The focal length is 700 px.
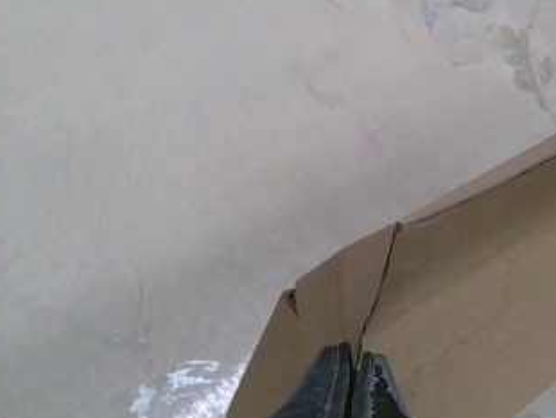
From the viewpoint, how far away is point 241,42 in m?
0.444

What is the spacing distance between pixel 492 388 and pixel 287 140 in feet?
0.839

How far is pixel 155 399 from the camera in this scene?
1.110 feet

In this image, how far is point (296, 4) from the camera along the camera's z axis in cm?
46.9

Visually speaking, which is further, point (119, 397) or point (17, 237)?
point (17, 237)

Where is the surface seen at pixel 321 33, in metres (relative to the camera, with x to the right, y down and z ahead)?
(0.030, -0.114, 0.463)

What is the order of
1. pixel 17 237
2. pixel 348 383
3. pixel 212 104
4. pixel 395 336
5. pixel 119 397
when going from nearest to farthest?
pixel 348 383, pixel 395 336, pixel 119 397, pixel 17 237, pixel 212 104

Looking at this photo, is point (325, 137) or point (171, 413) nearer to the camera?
point (171, 413)

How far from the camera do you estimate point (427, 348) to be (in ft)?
0.582

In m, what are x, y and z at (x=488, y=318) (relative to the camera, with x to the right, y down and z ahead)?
(0.058, 0.030, 0.187)

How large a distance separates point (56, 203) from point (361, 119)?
183 millimetres

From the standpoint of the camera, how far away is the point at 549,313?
196 mm

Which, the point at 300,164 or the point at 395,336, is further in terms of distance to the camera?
the point at 300,164

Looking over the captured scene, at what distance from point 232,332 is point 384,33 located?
0.773 feet

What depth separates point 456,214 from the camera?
18.2cm

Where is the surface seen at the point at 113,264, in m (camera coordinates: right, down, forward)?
(-0.080, 0.028, 0.363)

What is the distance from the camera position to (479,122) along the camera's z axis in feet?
1.511

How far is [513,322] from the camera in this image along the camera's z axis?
19.0 centimetres

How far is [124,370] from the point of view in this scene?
13.44 inches

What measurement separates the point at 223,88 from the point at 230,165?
0.170 ft

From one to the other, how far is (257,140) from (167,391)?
0.152 metres

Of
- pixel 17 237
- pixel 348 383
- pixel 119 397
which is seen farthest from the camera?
pixel 17 237

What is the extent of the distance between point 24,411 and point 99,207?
4.17 inches
